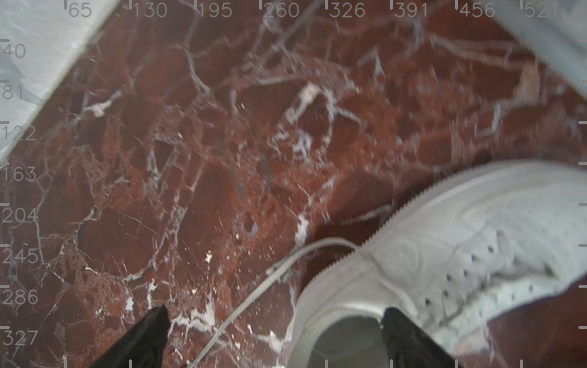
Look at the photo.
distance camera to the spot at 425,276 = 19 cm
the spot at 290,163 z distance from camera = 29 cm
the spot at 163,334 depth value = 9 cm
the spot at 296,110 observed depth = 29 cm
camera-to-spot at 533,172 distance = 21 cm
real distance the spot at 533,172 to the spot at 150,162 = 43 cm
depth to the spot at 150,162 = 33 cm
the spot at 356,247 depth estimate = 27 cm
